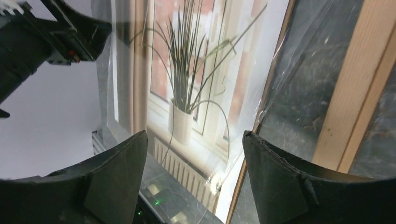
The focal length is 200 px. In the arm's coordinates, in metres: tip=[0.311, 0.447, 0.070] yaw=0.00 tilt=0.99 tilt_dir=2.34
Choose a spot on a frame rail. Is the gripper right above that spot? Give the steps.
Frame rail: at (364, 83)
Where the gripper would land: (239, 120)
Offset right in the picture ≈ 0.086 m
Offset up in the picture ≈ 0.040 m
Picture right, in the arm's axes = (cos(yaw), sin(yaw)) = (cos(0.00), sin(0.00)) = (1.000, 0.000)
Picture up, in the arm's axes = (-sin(yaw), cos(yaw)) = (0.000, 1.000)
Move = offset right × picture right + offset up × picture up = 0.086 × (1.000, 0.000) + 0.040 × (0.000, 1.000) = (0.086, 0.040) m
Goal = tip + move = (0.311, 0.447) + (0.086, 0.040) = (0.397, 0.487) m
Distance to move = √(0.086² + 0.040²) = 0.095 m
Lined up (within 0.02 m)? 0.095 ≥ 0.02, so no
